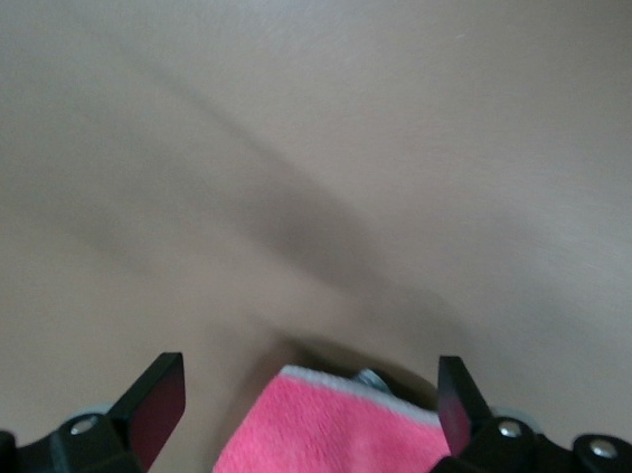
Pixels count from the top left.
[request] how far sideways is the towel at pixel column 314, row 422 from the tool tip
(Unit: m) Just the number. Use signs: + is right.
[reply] -0.002
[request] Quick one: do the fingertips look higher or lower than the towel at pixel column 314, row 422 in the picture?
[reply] Higher
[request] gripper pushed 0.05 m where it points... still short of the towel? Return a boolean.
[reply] False
